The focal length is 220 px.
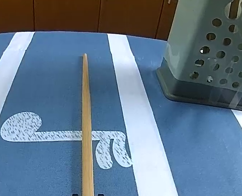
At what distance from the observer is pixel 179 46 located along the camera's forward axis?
0.660ft

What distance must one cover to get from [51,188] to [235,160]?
0.152 meters

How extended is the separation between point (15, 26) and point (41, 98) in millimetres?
1192

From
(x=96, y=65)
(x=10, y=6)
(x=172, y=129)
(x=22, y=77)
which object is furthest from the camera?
(x=10, y=6)

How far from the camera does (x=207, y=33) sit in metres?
0.175

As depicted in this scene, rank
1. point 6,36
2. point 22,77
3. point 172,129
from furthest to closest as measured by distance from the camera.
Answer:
1. point 6,36
2. point 22,77
3. point 172,129

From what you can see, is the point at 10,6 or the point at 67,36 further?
the point at 10,6

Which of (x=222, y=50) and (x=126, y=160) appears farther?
(x=222, y=50)

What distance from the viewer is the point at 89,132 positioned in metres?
0.158

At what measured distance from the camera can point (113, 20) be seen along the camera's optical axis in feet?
4.237

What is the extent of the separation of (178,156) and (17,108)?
0.134 metres

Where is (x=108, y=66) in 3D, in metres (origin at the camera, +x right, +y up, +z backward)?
(-0.013, 0.035, -0.245)

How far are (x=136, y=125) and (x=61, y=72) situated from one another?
96 mm

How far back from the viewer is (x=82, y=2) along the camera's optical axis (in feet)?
3.858

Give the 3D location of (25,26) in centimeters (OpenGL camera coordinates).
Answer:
(-53.4, 44.1, -117.9)

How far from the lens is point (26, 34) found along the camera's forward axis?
284 mm

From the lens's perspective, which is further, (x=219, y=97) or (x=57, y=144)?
(x=219, y=97)

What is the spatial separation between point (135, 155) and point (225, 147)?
0.087 metres

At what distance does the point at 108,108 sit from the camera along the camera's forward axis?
0.189m

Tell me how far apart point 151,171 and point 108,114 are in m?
0.060

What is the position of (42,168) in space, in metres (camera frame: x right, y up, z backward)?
(-0.050, -0.044, -0.131)

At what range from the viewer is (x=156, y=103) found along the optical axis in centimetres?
20.7

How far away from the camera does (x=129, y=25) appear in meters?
1.327
